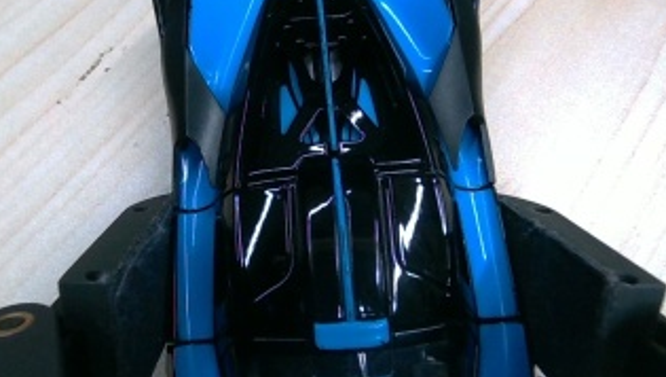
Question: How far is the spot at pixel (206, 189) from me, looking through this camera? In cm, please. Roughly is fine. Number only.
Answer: 8

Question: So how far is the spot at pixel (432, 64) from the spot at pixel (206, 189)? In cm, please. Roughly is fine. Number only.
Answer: 4

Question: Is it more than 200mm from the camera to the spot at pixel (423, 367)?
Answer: No

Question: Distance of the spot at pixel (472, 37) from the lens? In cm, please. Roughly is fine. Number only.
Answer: 8

